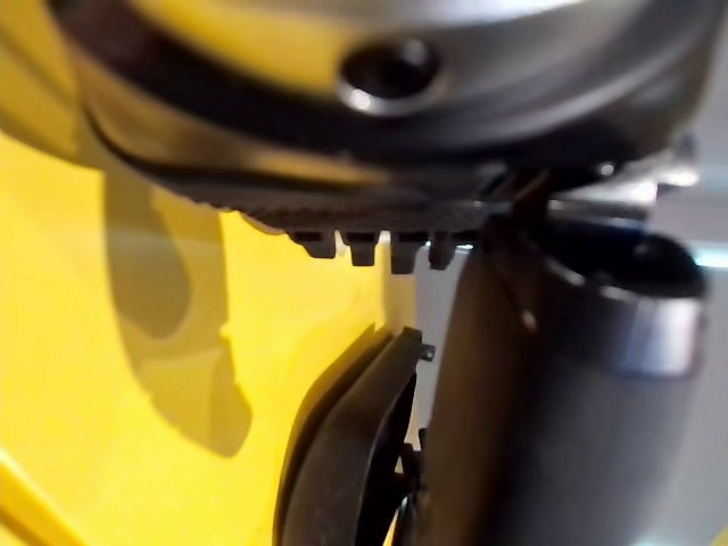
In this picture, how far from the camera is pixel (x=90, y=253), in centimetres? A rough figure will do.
8
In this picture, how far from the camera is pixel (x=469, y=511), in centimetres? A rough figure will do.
6
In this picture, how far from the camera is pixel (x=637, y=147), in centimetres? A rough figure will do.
5
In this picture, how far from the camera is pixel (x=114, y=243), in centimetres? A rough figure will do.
9
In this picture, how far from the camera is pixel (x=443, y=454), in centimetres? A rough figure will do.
7
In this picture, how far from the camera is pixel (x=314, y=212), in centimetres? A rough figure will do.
7
